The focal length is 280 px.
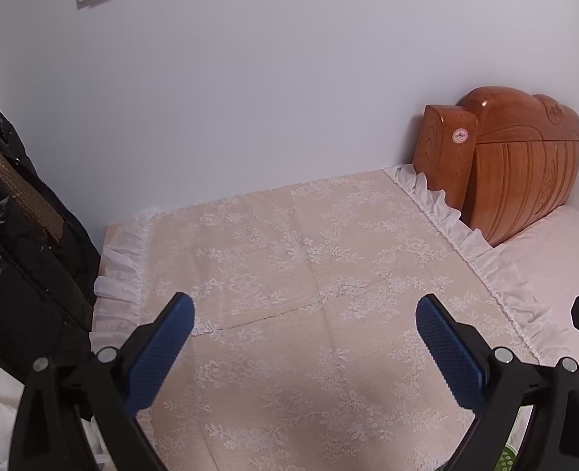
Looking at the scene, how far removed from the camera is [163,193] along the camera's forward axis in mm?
528

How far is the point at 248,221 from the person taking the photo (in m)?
0.527

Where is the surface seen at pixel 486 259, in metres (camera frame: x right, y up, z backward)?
(0.376, -0.050, -0.427)

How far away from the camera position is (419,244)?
47.7 cm

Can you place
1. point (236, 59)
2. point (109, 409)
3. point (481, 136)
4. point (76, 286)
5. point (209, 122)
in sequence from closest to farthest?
1. point (109, 409)
2. point (76, 286)
3. point (236, 59)
4. point (209, 122)
5. point (481, 136)

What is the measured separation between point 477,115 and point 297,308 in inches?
24.77

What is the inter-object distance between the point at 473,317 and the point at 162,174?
0.623 metres

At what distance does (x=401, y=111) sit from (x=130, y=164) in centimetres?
60.7

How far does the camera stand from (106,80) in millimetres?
349

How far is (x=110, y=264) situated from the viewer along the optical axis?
432 mm

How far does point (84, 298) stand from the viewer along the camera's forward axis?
332mm

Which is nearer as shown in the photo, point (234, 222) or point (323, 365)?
point (323, 365)

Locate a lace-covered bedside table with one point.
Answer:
(291, 255)

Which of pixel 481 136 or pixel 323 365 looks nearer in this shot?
pixel 323 365

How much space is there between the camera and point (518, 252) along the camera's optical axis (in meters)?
0.828

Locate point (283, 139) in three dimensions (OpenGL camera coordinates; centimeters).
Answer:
(-1.4, 19.5, -53.8)

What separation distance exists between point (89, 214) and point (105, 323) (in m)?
0.273

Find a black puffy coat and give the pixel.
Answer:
(6, 223)

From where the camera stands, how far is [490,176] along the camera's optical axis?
59.7 cm
